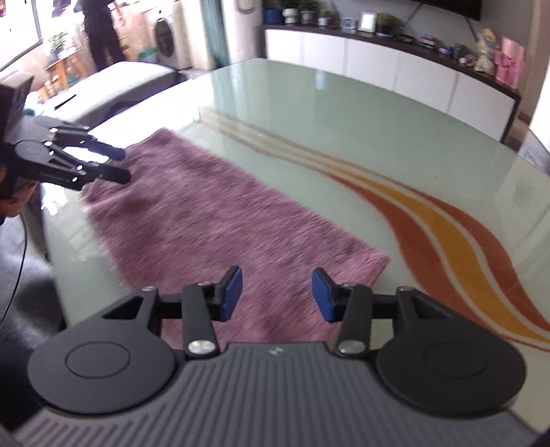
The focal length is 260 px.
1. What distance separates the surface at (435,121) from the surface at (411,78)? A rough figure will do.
Approximately 1139 mm.
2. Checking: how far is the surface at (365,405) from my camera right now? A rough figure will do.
Approximately 38 mm.
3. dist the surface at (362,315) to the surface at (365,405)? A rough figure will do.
Approximately 34 mm.
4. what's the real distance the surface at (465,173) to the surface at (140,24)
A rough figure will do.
Approximately 3744 mm.
